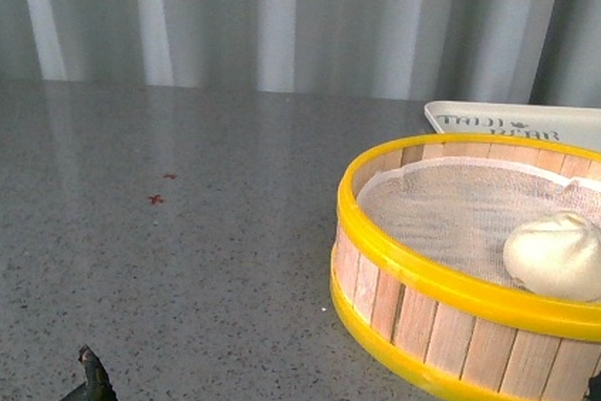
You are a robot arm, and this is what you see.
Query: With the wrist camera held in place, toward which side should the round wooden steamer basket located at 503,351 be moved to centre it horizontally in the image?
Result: Left.
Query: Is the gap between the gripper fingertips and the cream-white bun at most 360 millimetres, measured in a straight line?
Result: Yes.
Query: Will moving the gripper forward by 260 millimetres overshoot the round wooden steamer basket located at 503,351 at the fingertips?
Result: Yes.
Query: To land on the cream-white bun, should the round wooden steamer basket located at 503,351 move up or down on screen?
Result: Up.
